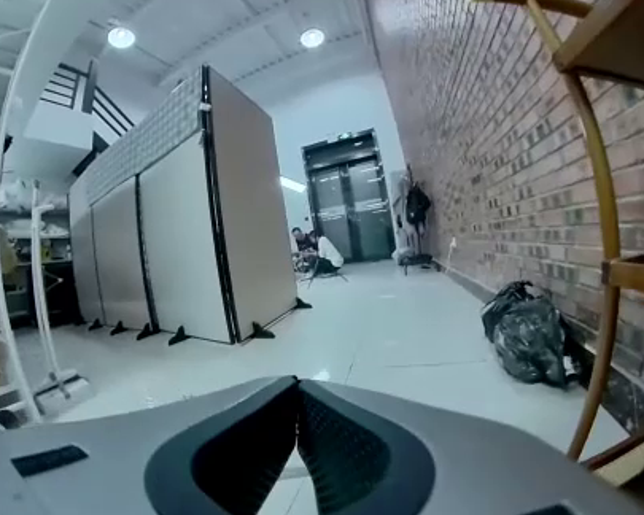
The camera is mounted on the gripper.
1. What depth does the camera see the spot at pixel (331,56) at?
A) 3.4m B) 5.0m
B)
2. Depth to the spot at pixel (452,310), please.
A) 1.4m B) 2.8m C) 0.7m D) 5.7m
A)
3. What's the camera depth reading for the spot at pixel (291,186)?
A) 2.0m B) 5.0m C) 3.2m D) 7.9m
C)
